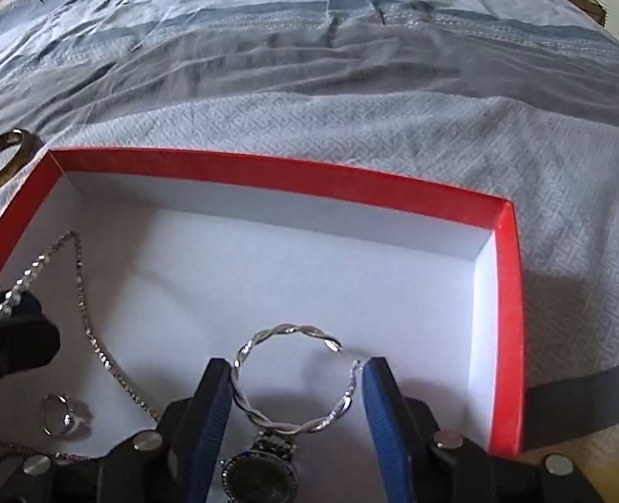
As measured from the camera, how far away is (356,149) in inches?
7.45

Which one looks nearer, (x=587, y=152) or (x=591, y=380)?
(x=591, y=380)

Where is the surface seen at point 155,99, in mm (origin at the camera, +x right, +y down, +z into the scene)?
(-112, -113, 252)

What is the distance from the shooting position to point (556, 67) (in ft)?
0.91

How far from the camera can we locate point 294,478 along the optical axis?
3.87 inches

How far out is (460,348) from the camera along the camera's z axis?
0.13 meters

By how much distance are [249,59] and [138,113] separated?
9.7cm

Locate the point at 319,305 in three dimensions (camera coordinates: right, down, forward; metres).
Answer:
(0.004, 0.020, 0.142)

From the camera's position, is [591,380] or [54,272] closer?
[591,380]

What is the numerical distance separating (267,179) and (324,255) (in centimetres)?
3.7

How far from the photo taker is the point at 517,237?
10.9cm

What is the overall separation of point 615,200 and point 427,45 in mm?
203

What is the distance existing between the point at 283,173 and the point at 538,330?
0.378ft

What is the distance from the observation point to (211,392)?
3.82 inches

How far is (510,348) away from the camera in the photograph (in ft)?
0.32

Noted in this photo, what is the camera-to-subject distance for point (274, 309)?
142 mm

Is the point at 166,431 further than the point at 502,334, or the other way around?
the point at 502,334

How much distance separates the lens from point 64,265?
159 mm

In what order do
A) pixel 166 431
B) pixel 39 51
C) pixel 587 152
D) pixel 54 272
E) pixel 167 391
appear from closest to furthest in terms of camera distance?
pixel 166 431 → pixel 167 391 → pixel 54 272 → pixel 587 152 → pixel 39 51

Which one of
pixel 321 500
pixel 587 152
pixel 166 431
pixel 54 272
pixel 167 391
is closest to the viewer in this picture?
pixel 166 431

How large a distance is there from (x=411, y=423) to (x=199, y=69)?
0.29 meters

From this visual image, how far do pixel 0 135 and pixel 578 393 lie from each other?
0.43 metres

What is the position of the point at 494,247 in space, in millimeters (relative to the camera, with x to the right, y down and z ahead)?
(66, -2, 126)
